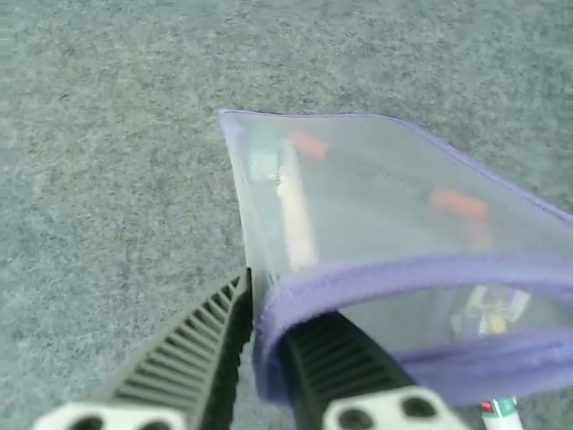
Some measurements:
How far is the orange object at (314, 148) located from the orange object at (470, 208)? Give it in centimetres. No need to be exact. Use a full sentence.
The distance from the orange object at (314, 148) to the orange object at (470, 208) is 10 cm.
